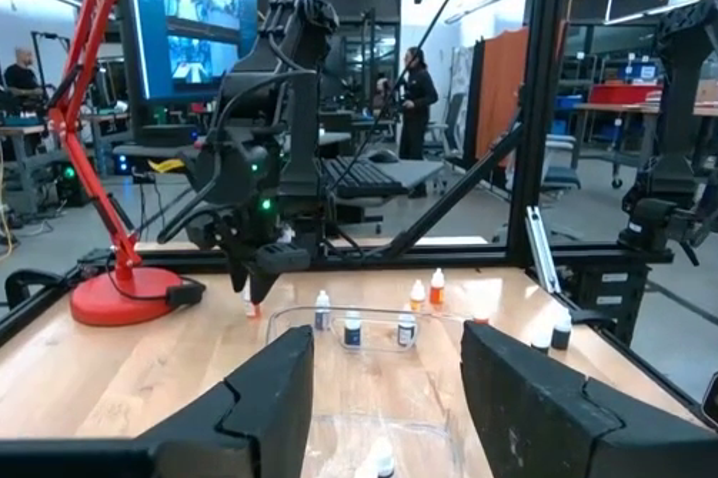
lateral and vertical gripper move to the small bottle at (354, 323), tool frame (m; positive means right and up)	0.004, -0.201
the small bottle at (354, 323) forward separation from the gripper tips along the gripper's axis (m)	0.379
